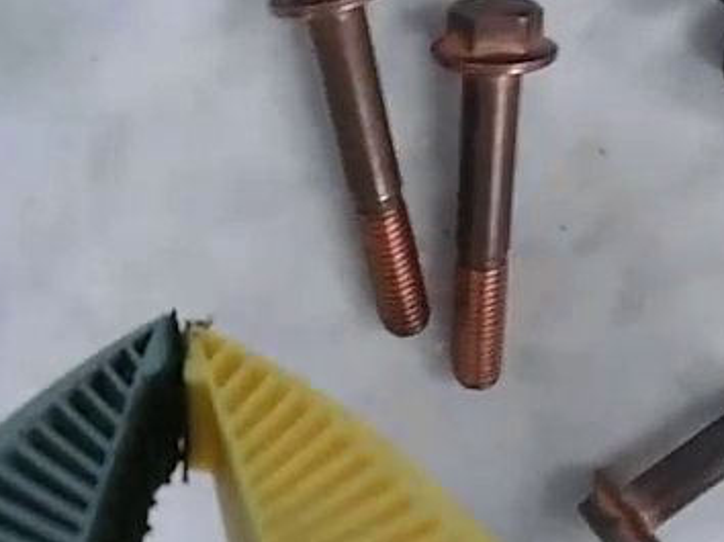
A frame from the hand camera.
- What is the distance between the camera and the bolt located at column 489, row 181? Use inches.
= 6.6
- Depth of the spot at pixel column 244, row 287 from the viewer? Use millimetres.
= 178
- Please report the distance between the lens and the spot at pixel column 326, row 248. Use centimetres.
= 17.8
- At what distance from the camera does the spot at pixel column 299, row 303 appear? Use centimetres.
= 18.2
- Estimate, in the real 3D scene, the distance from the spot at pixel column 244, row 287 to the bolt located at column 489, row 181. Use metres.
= 0.050
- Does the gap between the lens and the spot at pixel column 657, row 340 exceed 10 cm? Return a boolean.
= True
